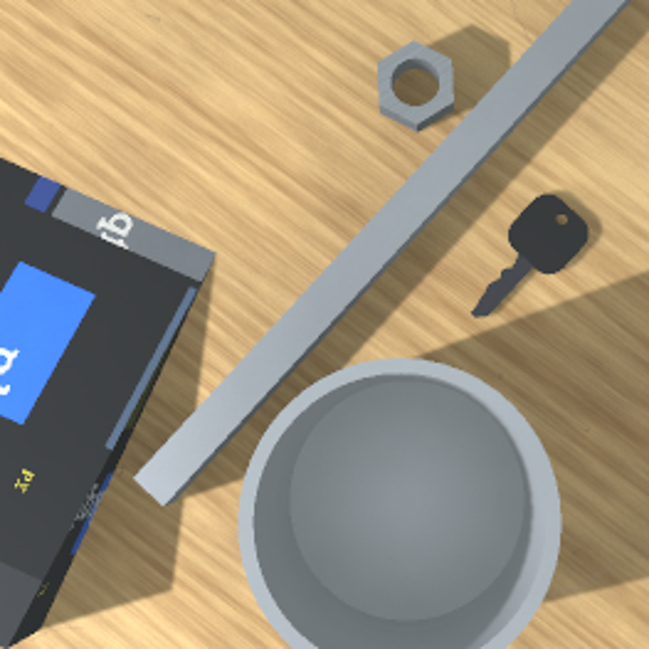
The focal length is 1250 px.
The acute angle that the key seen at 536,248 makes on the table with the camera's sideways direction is 46°.
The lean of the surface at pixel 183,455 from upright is 89°.
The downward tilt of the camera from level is 84°.
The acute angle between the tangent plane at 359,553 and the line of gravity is 90°.
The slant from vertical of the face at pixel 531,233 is 90°.
